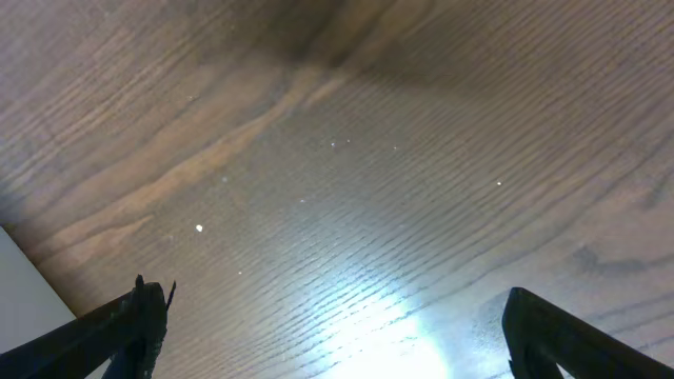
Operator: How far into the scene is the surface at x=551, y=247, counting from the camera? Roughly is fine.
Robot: Its depth is about 23 centimetres.
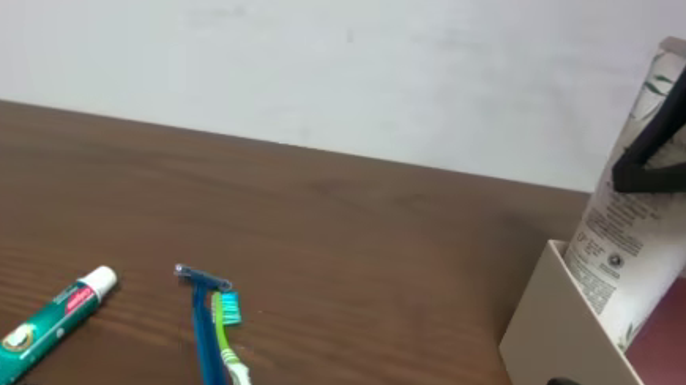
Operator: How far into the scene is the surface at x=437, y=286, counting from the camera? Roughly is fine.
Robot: Its depth is about 42 centimetres.
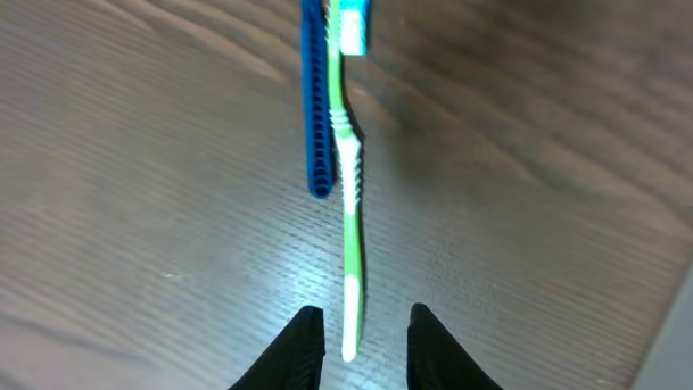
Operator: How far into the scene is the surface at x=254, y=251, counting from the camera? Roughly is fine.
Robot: Its depth is about 20 centimetres.
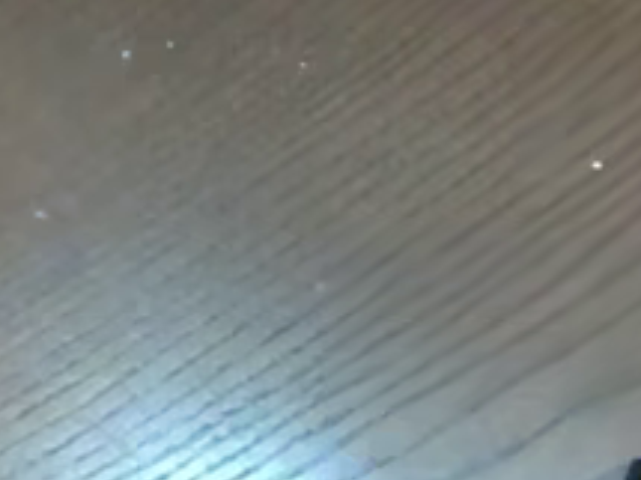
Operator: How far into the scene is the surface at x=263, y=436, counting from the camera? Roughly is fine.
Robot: Its depth is about 25 centimetres.
